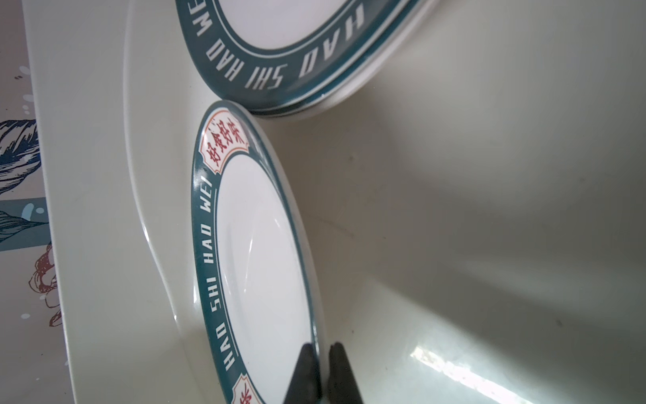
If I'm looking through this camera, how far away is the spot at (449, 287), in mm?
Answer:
94mm
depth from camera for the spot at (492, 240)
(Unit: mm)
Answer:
83mm
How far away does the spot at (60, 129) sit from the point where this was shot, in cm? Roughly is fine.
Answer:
16cm
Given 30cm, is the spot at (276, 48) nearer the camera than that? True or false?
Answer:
true
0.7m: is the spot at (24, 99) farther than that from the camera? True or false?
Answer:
false
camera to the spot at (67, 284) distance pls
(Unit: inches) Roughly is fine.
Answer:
7in
